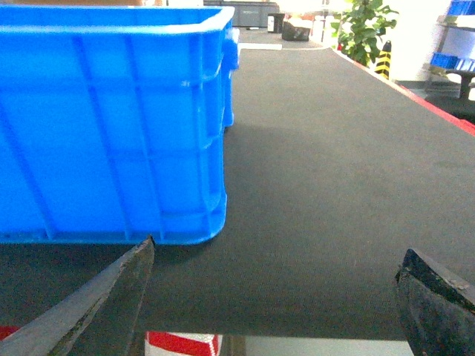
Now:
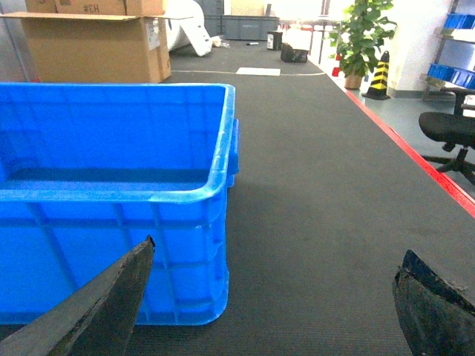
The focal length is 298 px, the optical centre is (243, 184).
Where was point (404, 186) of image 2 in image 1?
[422, 130]
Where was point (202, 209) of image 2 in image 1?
[190, 55]
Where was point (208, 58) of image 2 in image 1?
hidden
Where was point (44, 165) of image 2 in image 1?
hidden
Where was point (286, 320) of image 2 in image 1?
[297, 242]
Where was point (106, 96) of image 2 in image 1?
[88, 20]
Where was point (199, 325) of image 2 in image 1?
[190, 246]
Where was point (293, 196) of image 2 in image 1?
[299, 137]
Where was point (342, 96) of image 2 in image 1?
[348, 64]
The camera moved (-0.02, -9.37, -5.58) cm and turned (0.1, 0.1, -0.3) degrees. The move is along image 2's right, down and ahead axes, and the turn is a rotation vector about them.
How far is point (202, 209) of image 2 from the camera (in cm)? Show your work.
Match in image 1: (190, 55)
Lens distortion: small
With the camera's turn undone = (190, 55) rotated by (-0.1, -0.1, 0.3) degrees = (190, 55)
Disparity in y = 55 - 209 = -154 px
Pixels from centre = 55 - 184 = -129 px
Depth = (focal length * move down - pixels from centre * move ahead) / disparity = (298 * (-9.37) - (-129) * (-5.58)) / (-154) = (-2792.26 - 719.82) / (-154) = -3512.08 / (-154) = 22.8 cm
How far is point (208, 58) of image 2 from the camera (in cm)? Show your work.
Match in image 1: hidden, so can't triangulate
Estimated depth: about 169.2 cm
